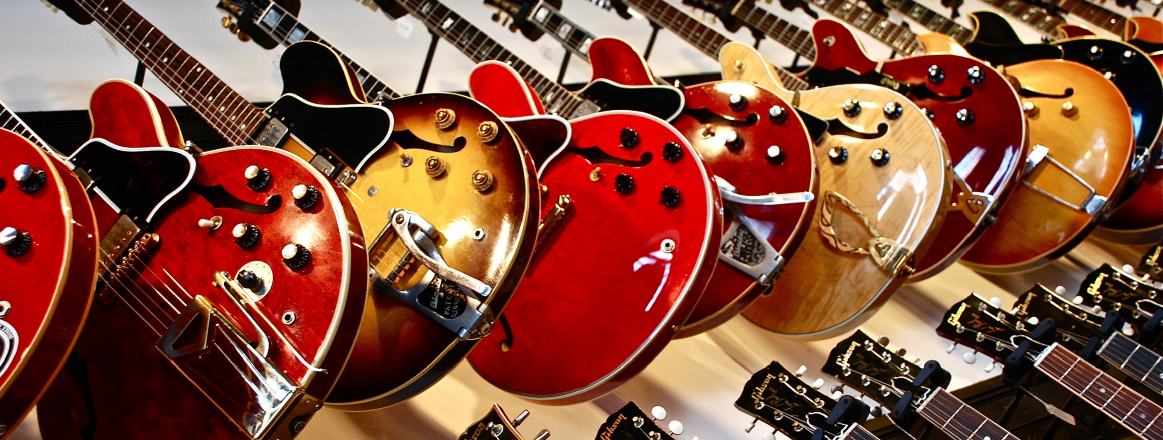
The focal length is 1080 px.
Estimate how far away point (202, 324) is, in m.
1.067
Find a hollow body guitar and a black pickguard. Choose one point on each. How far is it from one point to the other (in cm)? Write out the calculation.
Hollow body guitar: pixel (601, 250), depth: about 137.5 cm
Black pickguard: pixel (334, 126), depth: about 134.4 cm
Difference across the image: about 36.8 cm
Depth difference = 137.5 - 134.4 = 3.1 cm
Straight-line distance = sqrt(difference across the image^2 + depth difference^2) = sqrt(36.8^2 + 3.1^2) = 36.9 cm
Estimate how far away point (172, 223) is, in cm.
114.1
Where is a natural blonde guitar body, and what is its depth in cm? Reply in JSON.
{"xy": [868, 208], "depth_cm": 166.7}
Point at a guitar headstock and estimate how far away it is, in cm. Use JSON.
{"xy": [884, 374], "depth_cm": 160.5}
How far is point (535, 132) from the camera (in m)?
1.432
